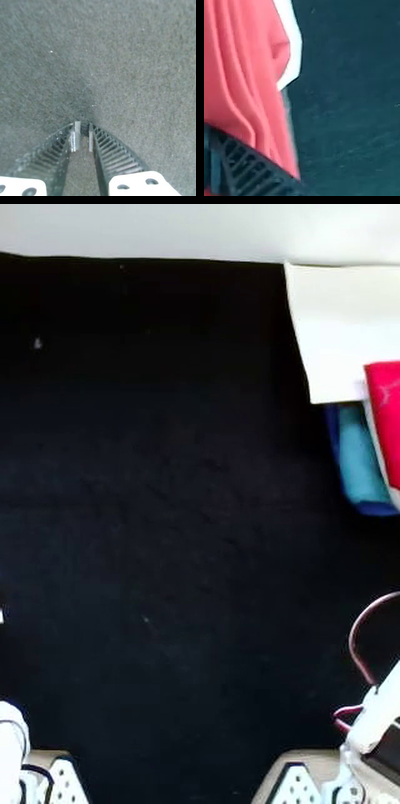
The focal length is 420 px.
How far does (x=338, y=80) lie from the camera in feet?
0.768

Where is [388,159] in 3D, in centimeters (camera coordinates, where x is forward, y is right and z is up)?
(24.6, 4.5, -3.3)

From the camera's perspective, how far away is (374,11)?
23.9cm

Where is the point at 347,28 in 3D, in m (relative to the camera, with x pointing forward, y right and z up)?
(0.235, 0.024, 0.037)

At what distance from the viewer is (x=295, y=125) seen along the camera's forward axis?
0.744 ft

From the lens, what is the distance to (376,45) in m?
0.240

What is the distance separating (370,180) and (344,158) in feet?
0.061

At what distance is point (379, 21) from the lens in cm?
24.1

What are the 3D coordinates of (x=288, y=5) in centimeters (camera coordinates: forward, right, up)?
(22.0, -0.7, 4.7)

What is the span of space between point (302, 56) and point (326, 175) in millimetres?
64

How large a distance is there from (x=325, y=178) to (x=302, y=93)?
0.046 metres

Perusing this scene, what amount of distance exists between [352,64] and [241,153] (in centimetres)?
13.1

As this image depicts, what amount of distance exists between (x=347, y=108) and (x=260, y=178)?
13.5cm

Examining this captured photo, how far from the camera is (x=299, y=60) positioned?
225 mm

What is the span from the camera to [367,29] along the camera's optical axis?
9.39 inches

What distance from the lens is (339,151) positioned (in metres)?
0.236

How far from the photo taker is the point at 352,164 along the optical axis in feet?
0.784
